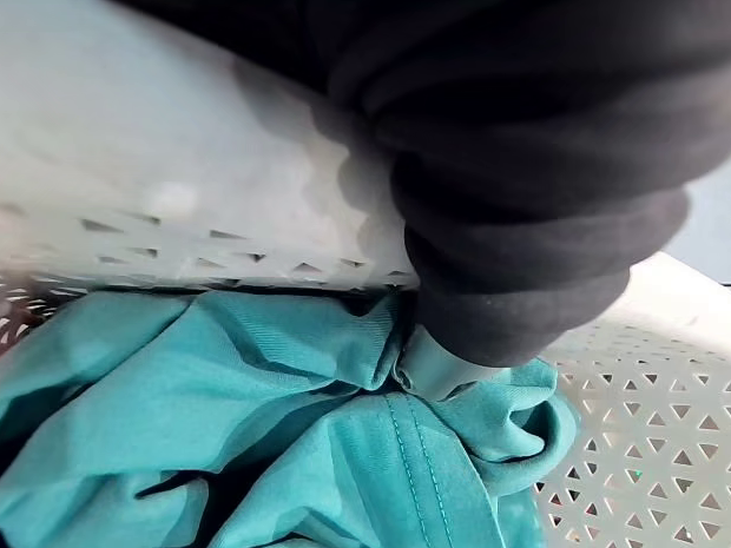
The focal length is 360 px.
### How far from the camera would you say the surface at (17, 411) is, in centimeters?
Close to 9.0 centimeters.

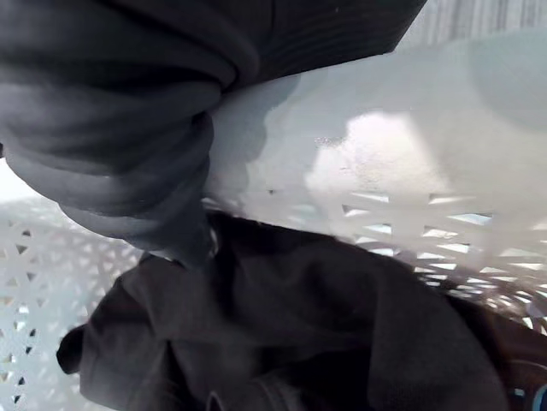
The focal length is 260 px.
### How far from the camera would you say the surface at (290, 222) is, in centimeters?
Close to 9.4 centimeters.

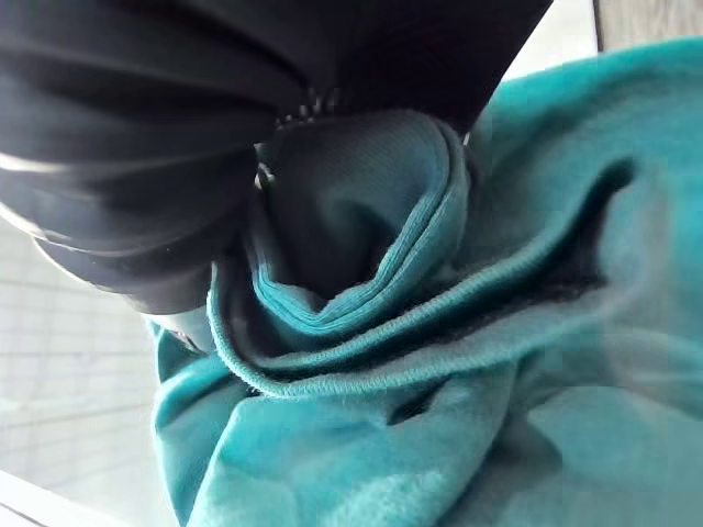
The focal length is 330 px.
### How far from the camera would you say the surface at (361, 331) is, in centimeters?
Close to 6.2 centimeters.

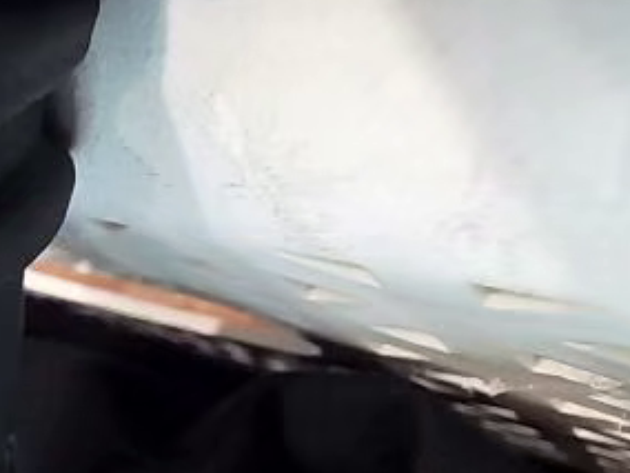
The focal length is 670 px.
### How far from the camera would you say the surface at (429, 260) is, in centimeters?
Close to 6.7 centimeters.

